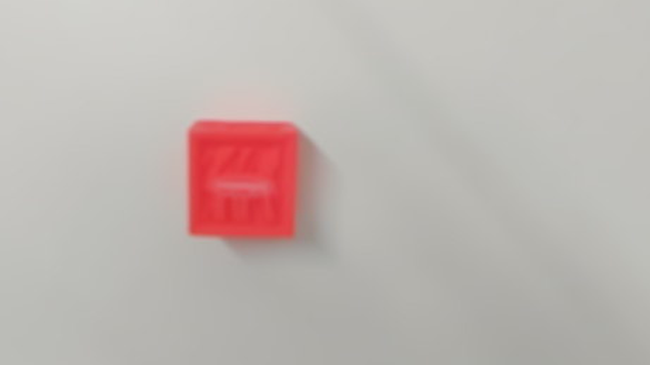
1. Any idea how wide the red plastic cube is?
5.2 centimetres or so.
